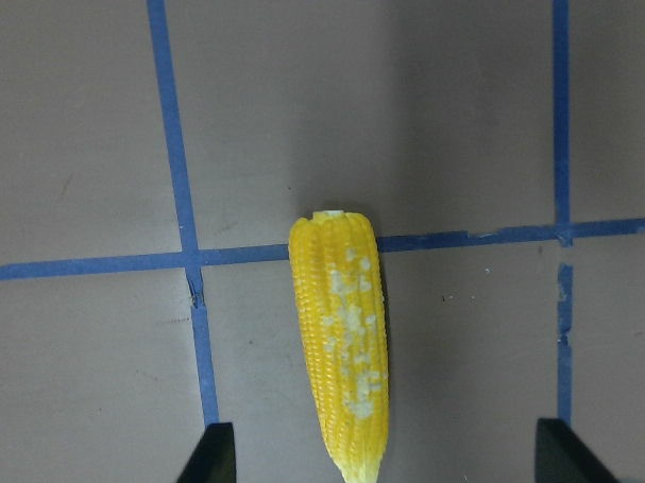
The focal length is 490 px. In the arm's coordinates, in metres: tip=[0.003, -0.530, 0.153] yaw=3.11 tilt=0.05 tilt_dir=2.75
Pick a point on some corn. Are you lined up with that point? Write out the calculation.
Corn: at (332, 248)
Going straight down, the gripper lands at: (356, 332)
Error right in the image ≈ -0.013 m
Error up in the image ≈ 0.049 m
Image right, in the arm's axes = (cos(yaw), sin(yaw)) = (cos(3.11), sin(3.11)) = (-1.000, 0.032)
Image up, in the arm's axes = (-sin(yaw), cos(yaw)) = (-0.032, -1.000)
Move = error right * image right + error up * image up = -0.013 * (-1.000, 0.032) + 0.049 * (-0.032, -1.000) = (0.011, -0.049) m
New position = tip + move = (0.003, -0.530) + (0.011, -0.049) = (0.014, -0.579) m
Distance to move = sqrt(0.011^2 + (-0.049)^2) = 0.050 m
Lined up (within 0.02 m)? 0.050 >= 0.02, so no
